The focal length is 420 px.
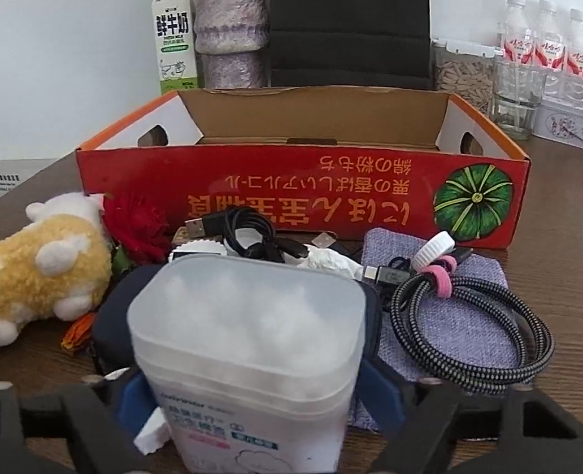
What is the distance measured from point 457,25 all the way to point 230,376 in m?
0.735

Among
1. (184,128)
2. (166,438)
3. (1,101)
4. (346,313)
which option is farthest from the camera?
(1,101)

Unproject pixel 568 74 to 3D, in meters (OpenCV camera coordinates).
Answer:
(0.475, -0.282, 0.564)

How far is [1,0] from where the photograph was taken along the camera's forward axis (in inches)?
30.76

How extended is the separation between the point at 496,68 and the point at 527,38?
110 millimetres

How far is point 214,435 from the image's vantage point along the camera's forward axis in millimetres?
108

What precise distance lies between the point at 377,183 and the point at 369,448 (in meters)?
0.166

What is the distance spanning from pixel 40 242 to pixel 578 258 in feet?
1.213

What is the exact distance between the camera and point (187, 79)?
71.0 centimetres

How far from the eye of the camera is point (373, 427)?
0.160m

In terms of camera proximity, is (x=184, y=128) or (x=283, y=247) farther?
(x=184, y=128)

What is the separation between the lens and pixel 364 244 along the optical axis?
0.855 feet

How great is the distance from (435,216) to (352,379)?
0.662ft

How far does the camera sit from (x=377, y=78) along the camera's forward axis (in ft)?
2.003

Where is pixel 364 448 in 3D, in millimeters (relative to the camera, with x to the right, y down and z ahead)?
(31, 86, 155)

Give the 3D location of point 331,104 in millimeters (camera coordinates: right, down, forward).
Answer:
(46, -146, 447)

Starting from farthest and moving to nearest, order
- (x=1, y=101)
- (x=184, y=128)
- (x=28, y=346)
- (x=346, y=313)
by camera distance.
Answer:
(x=1, y=101), (x=184, y=128), (x=28, y=346), (x=346, y=313)

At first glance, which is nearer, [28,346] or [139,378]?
[139,378]

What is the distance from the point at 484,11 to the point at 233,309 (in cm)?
73.3

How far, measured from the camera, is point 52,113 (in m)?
0.923

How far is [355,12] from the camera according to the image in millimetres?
572

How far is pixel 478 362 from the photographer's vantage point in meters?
0.189
